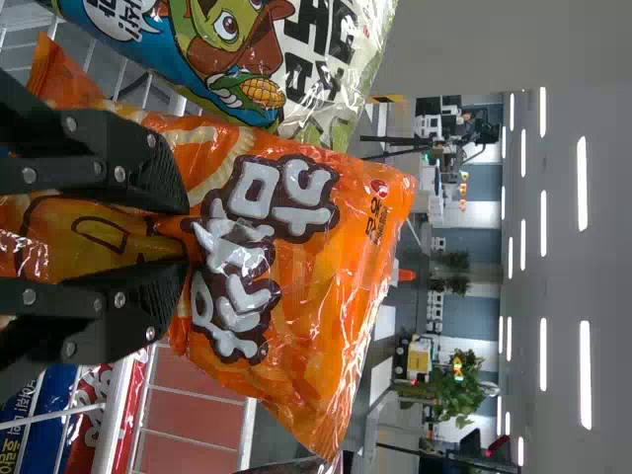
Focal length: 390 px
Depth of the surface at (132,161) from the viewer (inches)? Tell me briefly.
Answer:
Measured from the camera, the surface at (132,161) is 5.1 inches away.
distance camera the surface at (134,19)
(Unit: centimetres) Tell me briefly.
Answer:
The distance between the lens and the surface at (134,19) is 18.4 centimetres.
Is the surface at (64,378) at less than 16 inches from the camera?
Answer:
yes
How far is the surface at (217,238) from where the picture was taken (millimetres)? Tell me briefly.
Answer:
The camera sees the surface at (217,238) at a depth of 149 millimetres.
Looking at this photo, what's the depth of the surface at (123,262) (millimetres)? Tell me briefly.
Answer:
The camera is separated from the surface at (123,262) by 155 millimetres.
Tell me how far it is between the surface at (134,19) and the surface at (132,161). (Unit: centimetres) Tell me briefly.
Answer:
The surface at (132,161) lies at a distance from the surface at (134,19) of about 10.0 centimetres.
